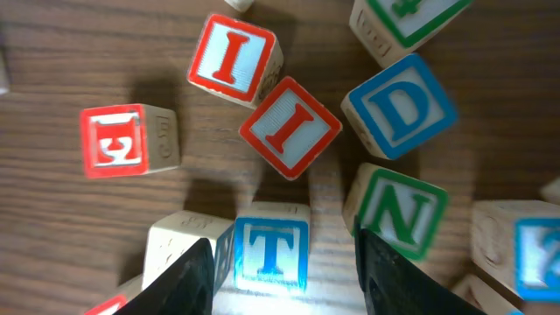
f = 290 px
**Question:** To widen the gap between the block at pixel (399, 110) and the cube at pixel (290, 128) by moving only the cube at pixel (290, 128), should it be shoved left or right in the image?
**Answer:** left

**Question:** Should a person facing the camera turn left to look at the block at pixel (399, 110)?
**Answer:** yes

